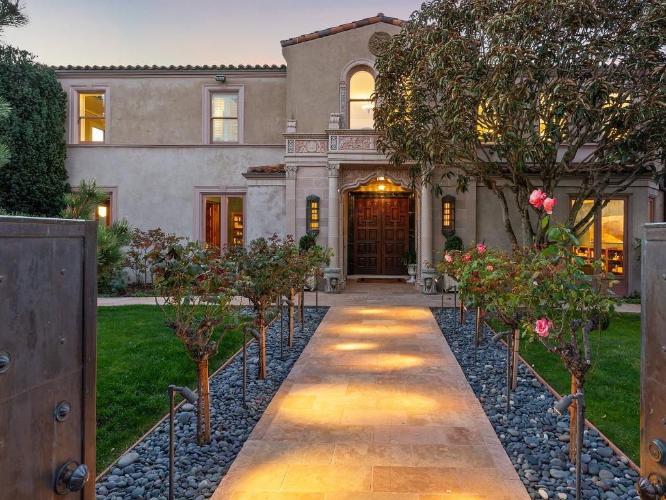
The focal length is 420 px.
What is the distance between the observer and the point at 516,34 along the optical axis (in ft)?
23.3

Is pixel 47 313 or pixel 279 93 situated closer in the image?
pixel 47 313

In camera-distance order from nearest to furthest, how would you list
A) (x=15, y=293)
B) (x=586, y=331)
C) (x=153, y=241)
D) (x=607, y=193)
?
(x=15, y=293)
(x=586, y=331)
(x=153, y=241)
(x=607, y=193)

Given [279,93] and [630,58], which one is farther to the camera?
[279,93]

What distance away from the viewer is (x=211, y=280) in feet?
13.4

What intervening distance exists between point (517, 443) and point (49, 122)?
16.0 meters

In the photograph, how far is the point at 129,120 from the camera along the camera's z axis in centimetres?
1513

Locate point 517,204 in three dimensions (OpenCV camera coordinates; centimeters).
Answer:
(470, -116, 1025)

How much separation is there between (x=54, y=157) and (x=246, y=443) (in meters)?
14.0

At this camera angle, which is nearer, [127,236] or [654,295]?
[654,295]

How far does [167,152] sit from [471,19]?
1080cm

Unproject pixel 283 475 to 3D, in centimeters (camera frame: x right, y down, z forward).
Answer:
(-34, 168, 326)

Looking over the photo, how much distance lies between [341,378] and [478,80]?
19.9 ft

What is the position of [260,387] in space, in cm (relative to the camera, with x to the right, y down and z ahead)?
(-85, 168, 537)

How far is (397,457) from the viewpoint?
3443 mm

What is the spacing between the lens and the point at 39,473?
4.80 feet

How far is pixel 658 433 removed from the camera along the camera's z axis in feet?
4.81

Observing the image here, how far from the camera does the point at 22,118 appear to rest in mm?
13781

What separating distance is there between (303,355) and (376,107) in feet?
23.1

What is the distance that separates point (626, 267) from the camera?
1223 centimetres

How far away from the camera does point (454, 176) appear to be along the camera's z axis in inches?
495

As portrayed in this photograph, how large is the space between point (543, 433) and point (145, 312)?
8.77 m

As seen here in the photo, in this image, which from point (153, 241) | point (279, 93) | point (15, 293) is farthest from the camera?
point (279, 93)
